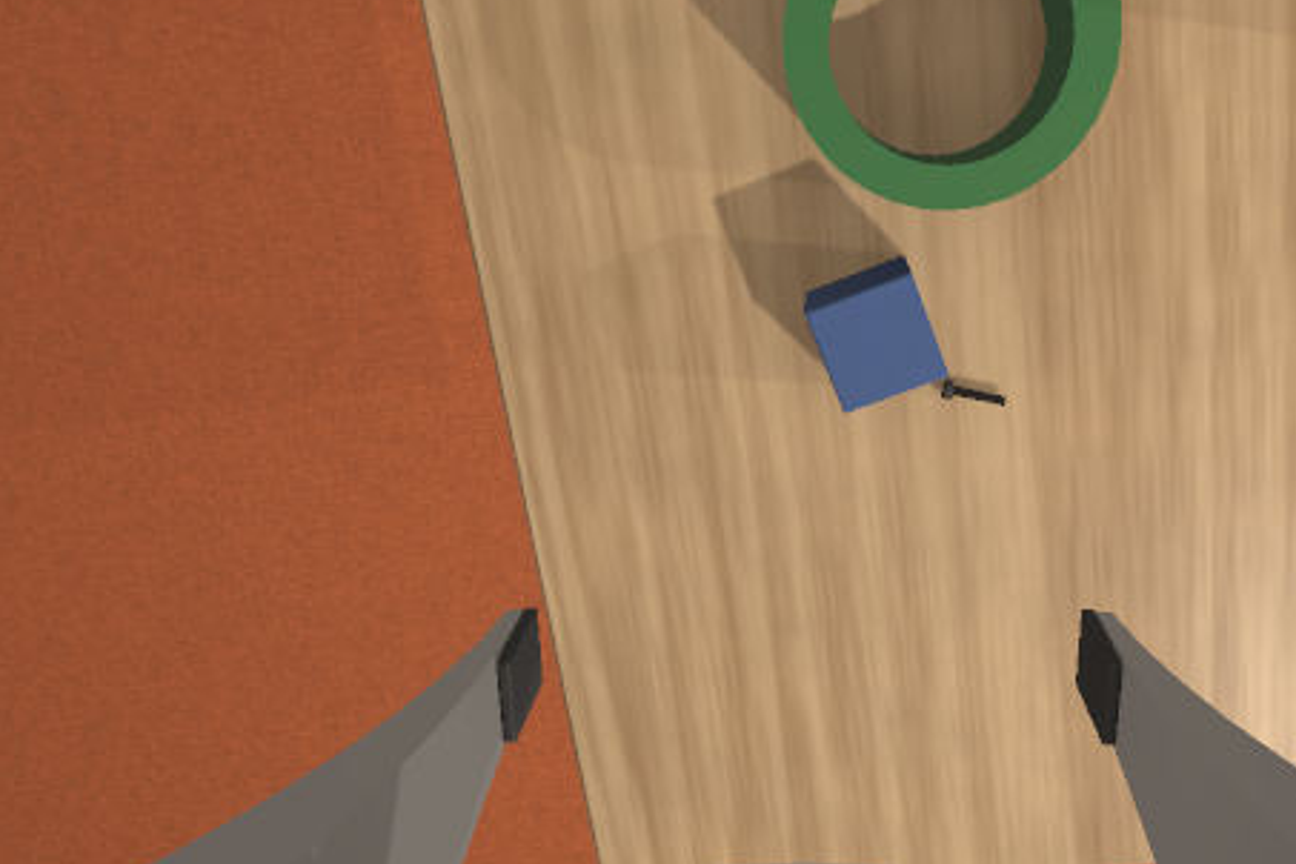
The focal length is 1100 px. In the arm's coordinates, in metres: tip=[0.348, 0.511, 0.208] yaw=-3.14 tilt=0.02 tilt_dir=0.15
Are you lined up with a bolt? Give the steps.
Bolt: at (971, 393)
Going straight down, the gripper lands at: (820, 308)
Error right in the image ≈ 0.057 m
Error up in the image ≈ -0.039 m
Image right, in the arm's axes = (cos(yaw), sin(yaw)) = (cos(-3.14), sin(-3.14)) = (-1.000, -0.002)
Image up, in the arm's axes = (-sin(yaw), cos(yaw)) = (0.002, -1.000)
Move = error right × image right + error up × image up = 0.057 × (-1.000, -0.002) + (-0.039) × (0.002, -1.000) = (-0.057, 0.039) m
Target = tip + move = (0.348, 0.511) + (-0.057, 0.039) = (0.291, 0.550) m
Distance to move = √((-0.057)² + 0.039²) = 0.069 m
Lined up (within 0.02 m)? 0.069 ≥ 0.02, so no
